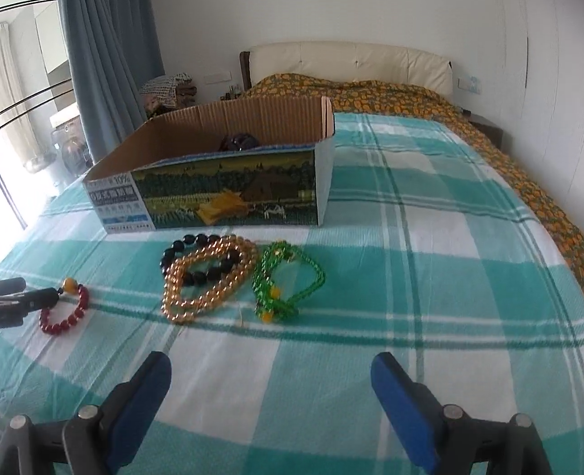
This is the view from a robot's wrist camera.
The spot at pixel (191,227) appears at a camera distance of 29.1 centimetres.
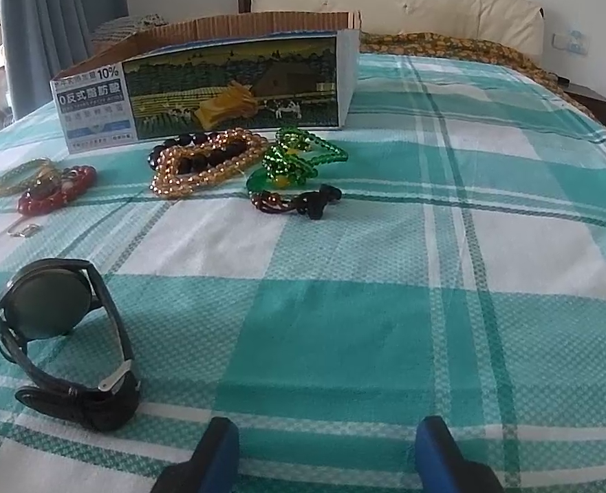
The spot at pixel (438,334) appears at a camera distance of 15.2 centimetres.
